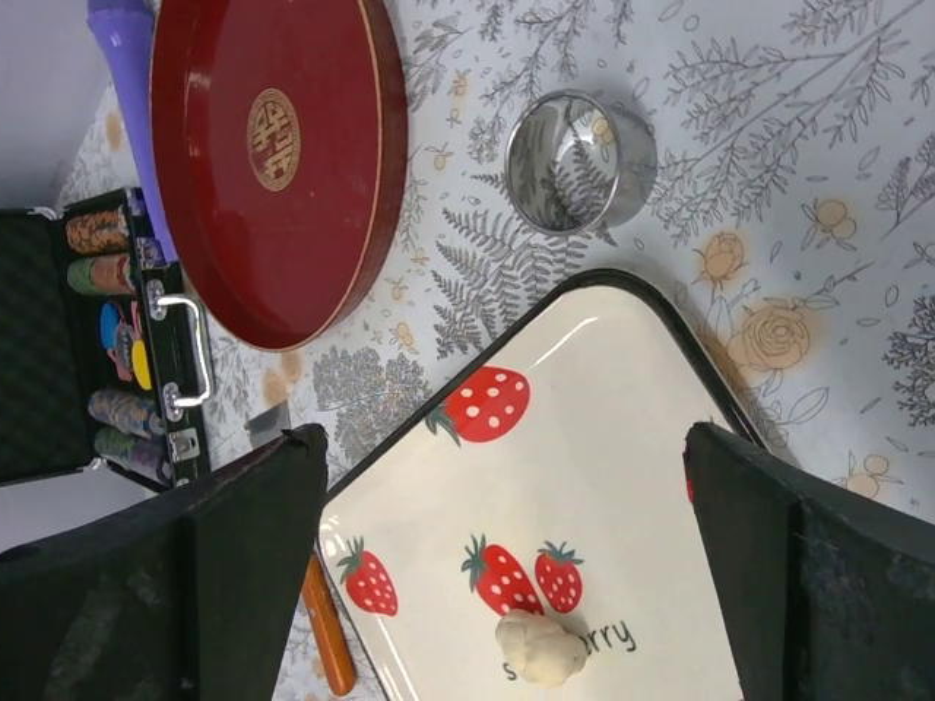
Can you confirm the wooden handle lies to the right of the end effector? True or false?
false
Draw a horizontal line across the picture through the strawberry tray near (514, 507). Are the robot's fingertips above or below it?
above
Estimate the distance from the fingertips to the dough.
22.8 cm
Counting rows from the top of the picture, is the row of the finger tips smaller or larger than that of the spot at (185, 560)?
smaller
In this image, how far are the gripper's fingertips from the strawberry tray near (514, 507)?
22.5 cm
